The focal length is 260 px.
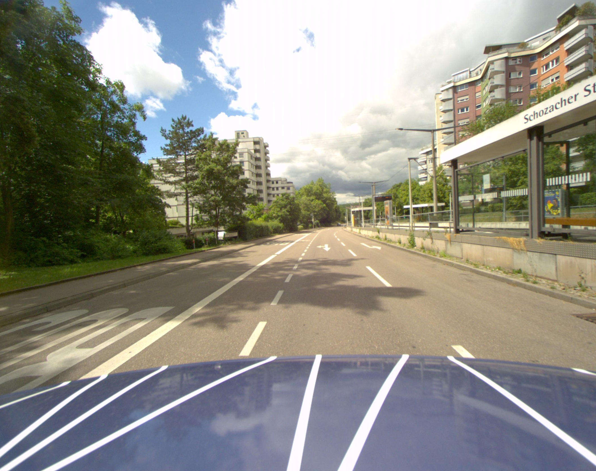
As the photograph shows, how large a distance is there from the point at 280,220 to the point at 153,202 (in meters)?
27.5

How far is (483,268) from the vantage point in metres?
7.30

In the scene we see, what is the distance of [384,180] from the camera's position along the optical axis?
50738mm

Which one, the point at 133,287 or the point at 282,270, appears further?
the point at 282,270

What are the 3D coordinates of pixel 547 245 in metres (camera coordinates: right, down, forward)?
(5.96, 0.25, 5.63)

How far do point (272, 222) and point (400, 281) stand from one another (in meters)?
35.6

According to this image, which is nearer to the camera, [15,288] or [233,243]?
[15,288]

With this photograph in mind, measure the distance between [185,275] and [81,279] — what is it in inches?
114

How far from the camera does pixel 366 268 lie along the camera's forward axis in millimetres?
9326

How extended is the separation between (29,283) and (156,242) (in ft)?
29.5

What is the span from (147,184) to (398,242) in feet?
56.4

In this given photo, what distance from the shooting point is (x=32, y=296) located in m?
7.14

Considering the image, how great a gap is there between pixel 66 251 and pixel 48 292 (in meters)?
8.80

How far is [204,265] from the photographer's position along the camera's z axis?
11.9m

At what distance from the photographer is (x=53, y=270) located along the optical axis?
40.6 feet

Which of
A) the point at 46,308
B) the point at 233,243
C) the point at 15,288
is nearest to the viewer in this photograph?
the point at 46,308

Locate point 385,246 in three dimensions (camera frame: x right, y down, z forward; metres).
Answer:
(5.97, 0.73, 16.79)

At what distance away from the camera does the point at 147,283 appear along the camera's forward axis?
8.59 metres

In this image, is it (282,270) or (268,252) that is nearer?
(282,270)

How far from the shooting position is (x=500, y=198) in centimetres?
656

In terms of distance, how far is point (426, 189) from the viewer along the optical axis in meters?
53.9

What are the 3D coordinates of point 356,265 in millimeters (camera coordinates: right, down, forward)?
(2383, 1179, 10103)

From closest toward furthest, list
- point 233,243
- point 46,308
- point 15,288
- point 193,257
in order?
1. point 46,308
2. point 15,288
3. point 193,257
4. point 233,243
